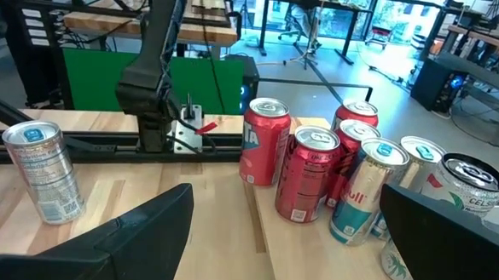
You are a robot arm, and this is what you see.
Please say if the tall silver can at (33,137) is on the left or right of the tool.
Left
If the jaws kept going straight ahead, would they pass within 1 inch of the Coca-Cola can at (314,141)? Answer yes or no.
No
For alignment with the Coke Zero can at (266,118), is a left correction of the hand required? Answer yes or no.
Yes
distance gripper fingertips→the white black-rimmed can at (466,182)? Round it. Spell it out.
Eight inches
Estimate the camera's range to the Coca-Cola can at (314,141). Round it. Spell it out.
Twelve inches
